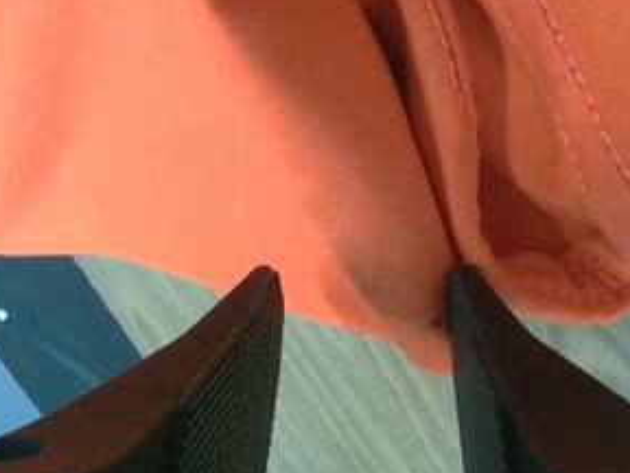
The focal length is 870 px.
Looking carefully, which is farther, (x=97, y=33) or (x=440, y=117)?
(x=97, y=33)

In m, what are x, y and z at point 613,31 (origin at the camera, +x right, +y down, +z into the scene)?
(0.045, -0.031, 0.126)

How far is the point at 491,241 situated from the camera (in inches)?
6.32

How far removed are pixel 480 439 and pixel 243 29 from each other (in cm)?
7.6

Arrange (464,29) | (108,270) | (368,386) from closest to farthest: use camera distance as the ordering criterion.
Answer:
(464,29) → (368,386) → (108,270)

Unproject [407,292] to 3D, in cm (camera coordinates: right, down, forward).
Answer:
(1.7, 1.0, 15.6)

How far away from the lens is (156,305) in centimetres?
29.2

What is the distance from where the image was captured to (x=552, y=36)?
131 millimetres

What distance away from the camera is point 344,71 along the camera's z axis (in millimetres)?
144

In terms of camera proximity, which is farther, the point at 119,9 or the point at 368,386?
the point at 368,386

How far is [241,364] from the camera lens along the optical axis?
0.12 m

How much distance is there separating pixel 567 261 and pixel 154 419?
94 mm

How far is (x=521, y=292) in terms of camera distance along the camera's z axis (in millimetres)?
157

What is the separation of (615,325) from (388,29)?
0.244ft

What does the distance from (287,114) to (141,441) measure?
7.6 centimetres

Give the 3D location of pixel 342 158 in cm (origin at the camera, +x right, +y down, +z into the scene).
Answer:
(0.5, -1.3, 14.5)

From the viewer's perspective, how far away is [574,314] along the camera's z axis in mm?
156

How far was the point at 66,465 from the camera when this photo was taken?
2.85 inches

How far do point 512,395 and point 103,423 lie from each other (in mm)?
41

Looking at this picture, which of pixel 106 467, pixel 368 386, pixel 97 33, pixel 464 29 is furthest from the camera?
pixel 368 386

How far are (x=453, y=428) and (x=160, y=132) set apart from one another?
4.27 inches

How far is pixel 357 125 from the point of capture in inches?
5.69
